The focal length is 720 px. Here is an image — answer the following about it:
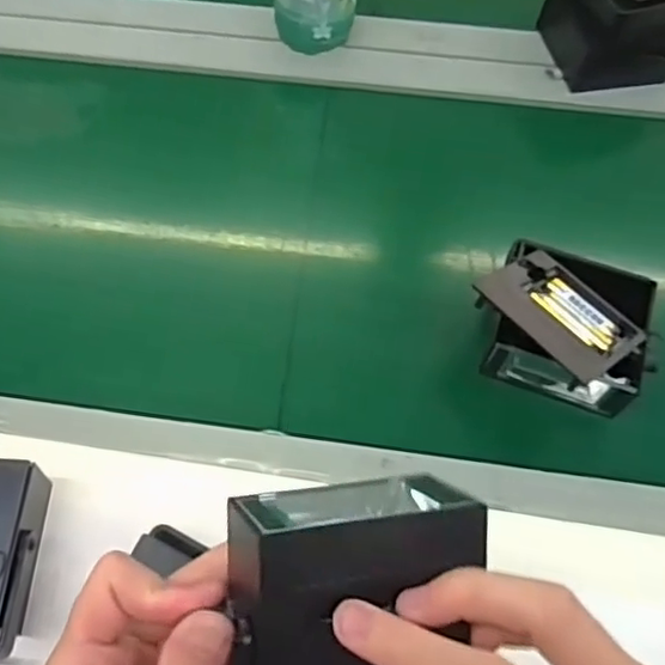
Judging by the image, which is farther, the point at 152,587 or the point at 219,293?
the point at 219,293

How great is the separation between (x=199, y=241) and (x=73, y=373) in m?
0.137

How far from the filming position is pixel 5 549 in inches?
13.76

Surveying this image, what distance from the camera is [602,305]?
0.455 metres

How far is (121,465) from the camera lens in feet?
1.377

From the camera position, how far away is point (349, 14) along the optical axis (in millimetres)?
573

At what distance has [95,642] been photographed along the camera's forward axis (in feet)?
0.820

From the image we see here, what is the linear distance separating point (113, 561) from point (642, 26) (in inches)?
20.19

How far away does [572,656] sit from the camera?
0.218 meters

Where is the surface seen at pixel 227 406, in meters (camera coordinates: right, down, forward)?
(-0.080, 0.055, 0.545)

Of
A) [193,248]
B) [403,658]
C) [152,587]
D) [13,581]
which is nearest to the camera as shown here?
[403,658]

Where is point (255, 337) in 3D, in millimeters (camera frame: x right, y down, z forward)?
(-58, 4, 533)

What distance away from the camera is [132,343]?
0.529 m

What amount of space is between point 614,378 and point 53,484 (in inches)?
12.85

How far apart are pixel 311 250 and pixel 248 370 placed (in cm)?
10.5

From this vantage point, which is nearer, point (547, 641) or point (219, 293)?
point (547, 641)

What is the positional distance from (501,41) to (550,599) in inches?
19.83

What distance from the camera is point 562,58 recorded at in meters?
0.589

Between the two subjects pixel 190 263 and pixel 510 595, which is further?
pixel 190 263

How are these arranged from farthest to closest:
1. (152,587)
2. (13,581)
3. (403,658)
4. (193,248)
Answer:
(193,248) > (13,581) > (152,587) > (403,658)

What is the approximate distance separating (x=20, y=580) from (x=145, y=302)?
0.733ft

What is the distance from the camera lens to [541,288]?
1.466 ft

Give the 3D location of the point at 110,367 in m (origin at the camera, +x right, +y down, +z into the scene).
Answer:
(-0.167, 0.026, 0.530)
